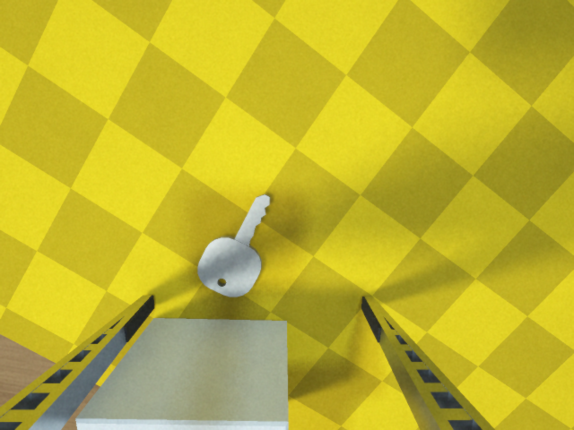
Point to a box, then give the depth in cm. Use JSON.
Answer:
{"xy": [196, 379], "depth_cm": 9.8}

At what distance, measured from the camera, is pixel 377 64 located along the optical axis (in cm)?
11.0

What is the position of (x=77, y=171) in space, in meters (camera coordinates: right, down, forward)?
(-0.088, -0.018, 0.118)

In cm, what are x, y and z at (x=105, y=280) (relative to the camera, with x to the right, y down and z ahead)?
(-8.3, 3.0, 12.9)

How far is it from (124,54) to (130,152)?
37 mm

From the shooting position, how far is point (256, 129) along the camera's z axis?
0.12m

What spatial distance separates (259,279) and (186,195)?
1.95 inches

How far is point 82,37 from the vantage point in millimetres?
107

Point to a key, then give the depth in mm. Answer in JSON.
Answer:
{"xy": [234, 256], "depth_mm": 124}

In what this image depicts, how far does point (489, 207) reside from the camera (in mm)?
123

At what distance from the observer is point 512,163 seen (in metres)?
0.12

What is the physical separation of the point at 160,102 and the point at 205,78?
0.02m

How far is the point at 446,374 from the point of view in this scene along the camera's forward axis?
0.14 m

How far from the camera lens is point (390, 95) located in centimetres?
11.2

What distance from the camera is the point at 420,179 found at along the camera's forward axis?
12.0 cm
